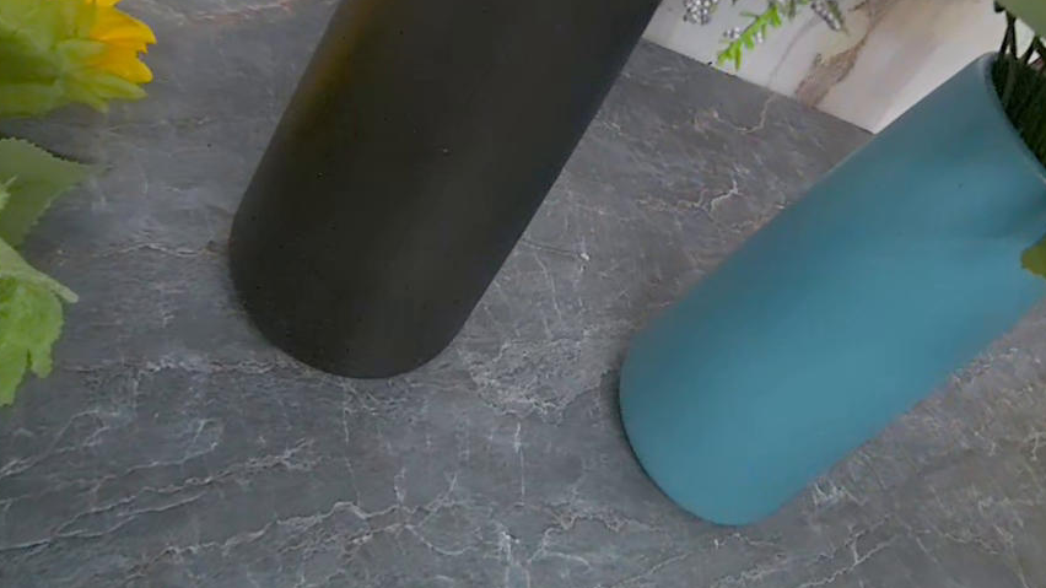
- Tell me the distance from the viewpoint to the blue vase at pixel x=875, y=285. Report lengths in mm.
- 282 mm
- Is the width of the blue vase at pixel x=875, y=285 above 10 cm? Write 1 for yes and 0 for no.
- 0
